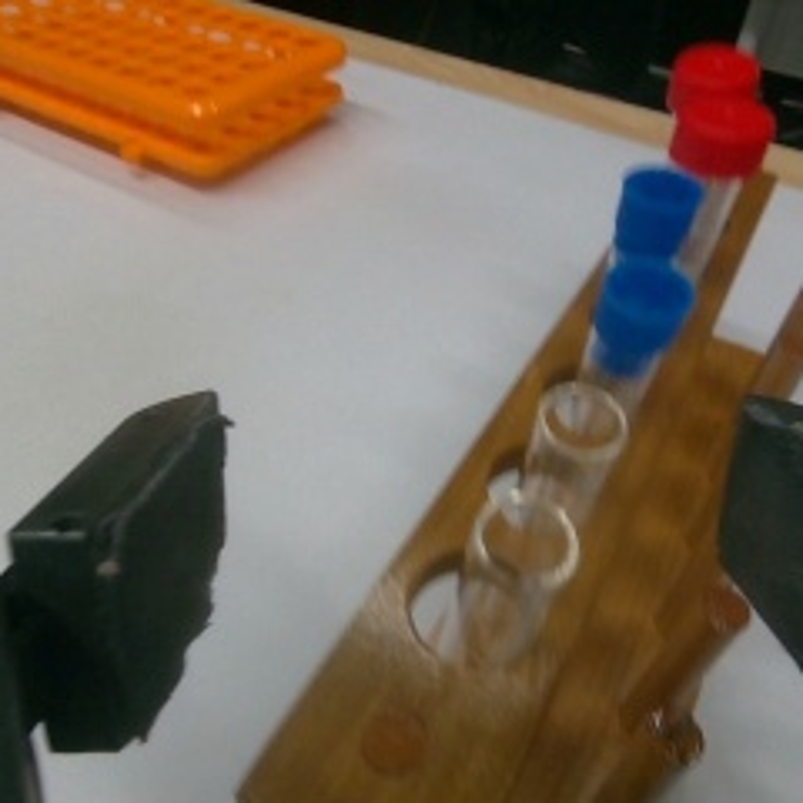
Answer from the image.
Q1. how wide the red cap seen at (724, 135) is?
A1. Around 2.1 cm

